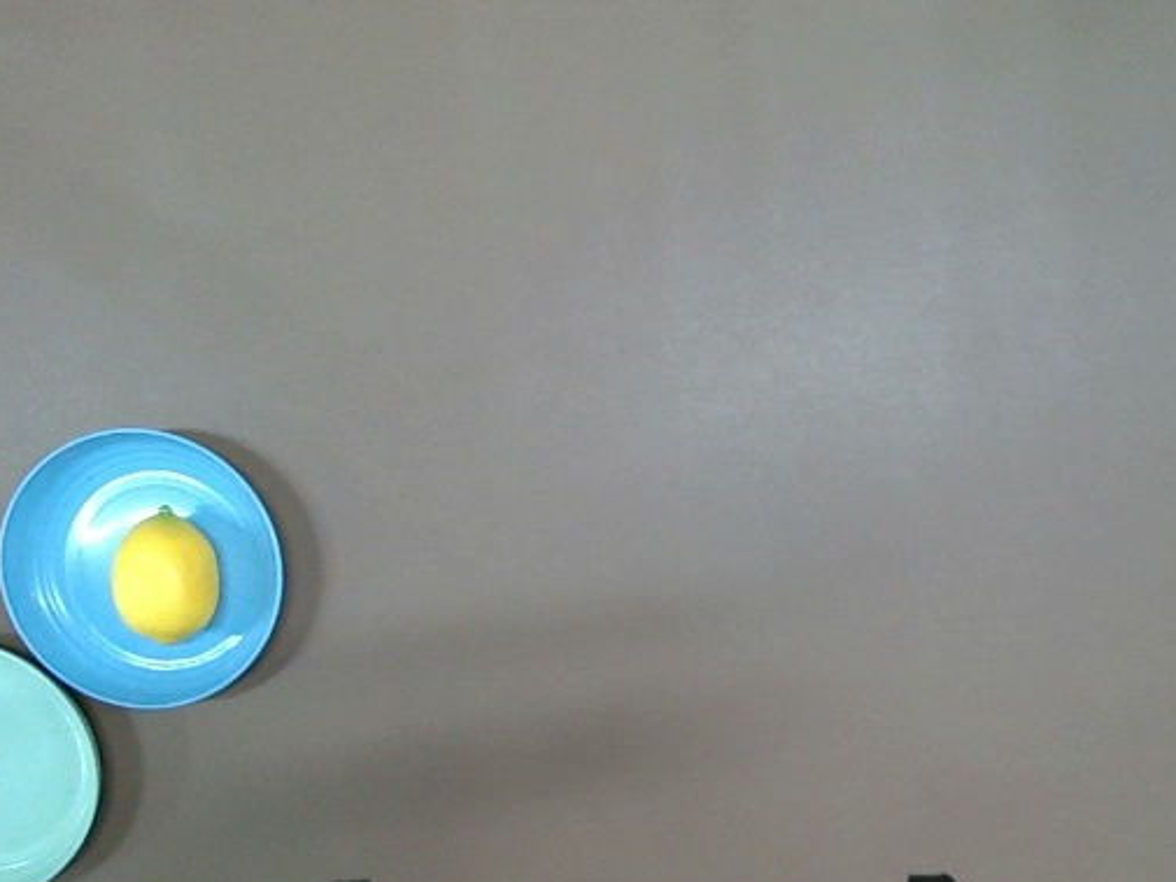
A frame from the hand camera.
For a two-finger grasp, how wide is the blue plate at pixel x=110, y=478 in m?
0.199
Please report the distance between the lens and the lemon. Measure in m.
0.589
